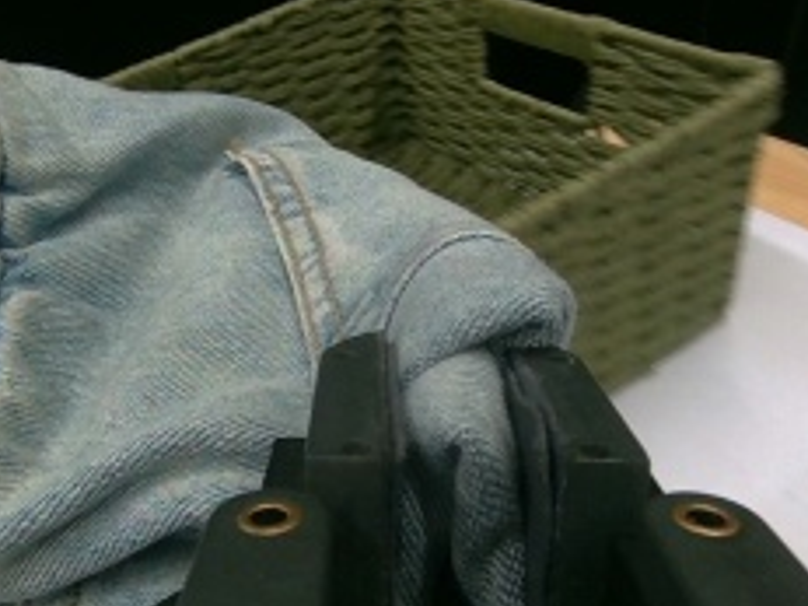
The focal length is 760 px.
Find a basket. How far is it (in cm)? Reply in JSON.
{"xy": [610, 176], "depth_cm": 25.6}
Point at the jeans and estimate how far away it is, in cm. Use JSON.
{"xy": [12, 274], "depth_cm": 15.2}
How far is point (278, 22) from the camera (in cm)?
42.0
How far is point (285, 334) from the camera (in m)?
0.133
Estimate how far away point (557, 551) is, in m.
0.079
